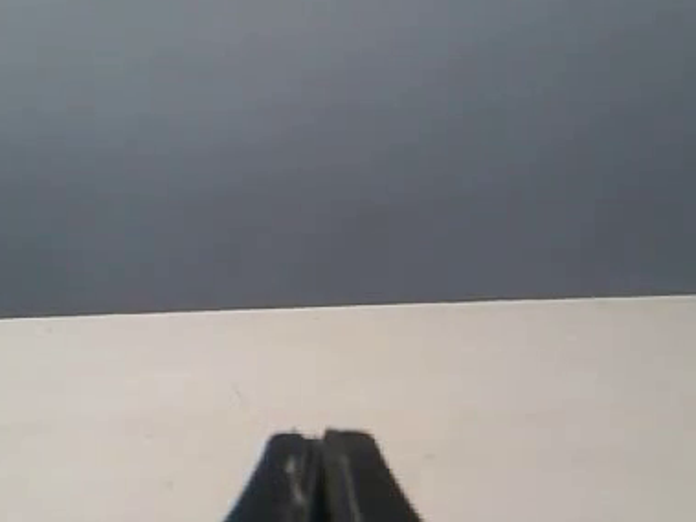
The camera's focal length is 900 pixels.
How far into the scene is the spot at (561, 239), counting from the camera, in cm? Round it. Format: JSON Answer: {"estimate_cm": 97}
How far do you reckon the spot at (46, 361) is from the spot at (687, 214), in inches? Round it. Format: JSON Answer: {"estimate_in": 26}
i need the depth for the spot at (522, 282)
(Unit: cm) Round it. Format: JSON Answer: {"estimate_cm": 99}
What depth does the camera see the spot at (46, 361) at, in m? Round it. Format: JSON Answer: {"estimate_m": 0.66}
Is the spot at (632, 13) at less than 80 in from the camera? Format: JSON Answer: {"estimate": true}
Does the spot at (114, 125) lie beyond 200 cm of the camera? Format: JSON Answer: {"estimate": false}
